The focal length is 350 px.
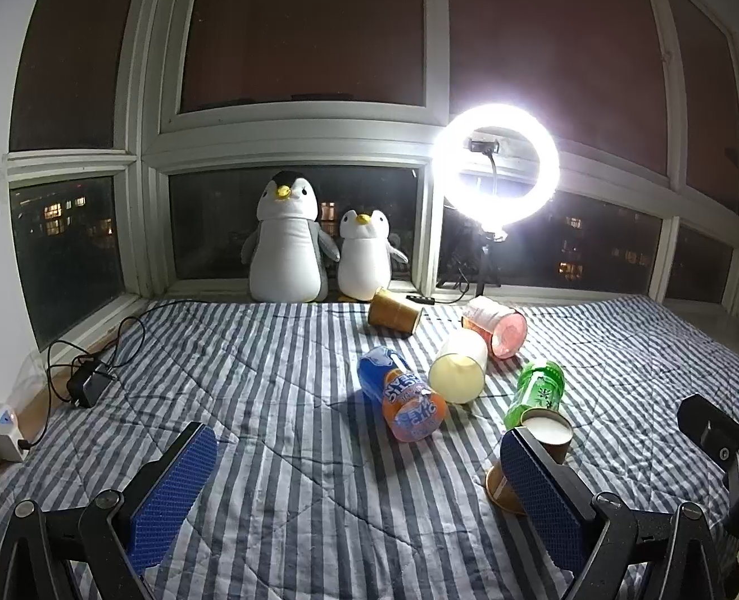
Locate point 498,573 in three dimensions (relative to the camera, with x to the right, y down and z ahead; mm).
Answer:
(110, 223, 204)

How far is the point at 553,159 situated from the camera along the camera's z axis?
604 mm

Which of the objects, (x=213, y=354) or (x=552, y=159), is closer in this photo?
(x=213, y=354)

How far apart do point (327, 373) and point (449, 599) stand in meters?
0.36

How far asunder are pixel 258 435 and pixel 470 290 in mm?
641

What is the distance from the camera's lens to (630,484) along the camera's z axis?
27.1cm

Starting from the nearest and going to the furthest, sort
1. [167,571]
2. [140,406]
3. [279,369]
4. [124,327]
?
[167,571] < [140,406] < [279,369] < [124,327]

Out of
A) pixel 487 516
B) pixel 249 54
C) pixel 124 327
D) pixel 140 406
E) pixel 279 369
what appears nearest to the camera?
pixel 487 516

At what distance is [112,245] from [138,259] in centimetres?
8.3

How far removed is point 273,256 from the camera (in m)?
0.72

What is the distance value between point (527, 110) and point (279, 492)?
0.97m

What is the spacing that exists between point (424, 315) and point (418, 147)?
1.265 ft

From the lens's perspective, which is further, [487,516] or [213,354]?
[213,354]

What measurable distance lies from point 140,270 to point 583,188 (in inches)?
47.66

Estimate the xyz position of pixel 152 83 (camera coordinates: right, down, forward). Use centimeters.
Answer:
(-53.3, -55.7, 61.2)

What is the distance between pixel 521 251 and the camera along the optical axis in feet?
2.97

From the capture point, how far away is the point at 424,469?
0.33 m

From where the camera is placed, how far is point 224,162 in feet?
2.39

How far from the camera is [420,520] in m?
0.26

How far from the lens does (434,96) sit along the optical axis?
0.70 metres

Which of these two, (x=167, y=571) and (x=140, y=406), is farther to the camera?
(x=140, y=406)

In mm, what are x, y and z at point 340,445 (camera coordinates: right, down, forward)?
(-31, 159, 354)

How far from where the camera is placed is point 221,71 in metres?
0.65
